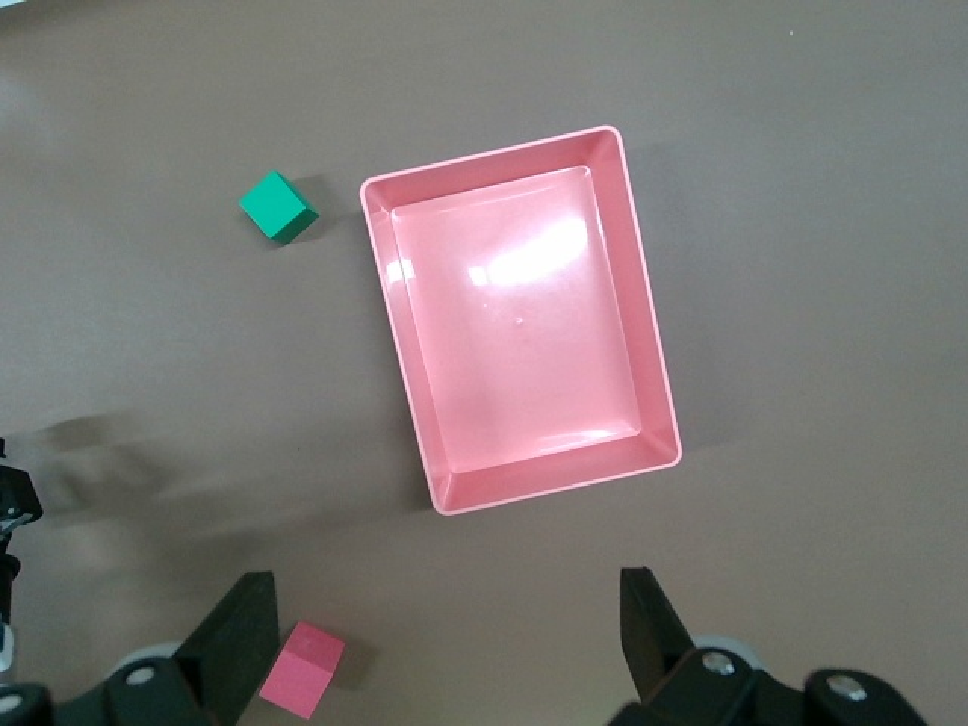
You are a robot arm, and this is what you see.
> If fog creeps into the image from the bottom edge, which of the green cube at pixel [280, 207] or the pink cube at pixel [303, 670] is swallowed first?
the pink cube
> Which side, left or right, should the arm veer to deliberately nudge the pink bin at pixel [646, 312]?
right
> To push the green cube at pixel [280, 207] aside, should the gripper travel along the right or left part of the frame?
left
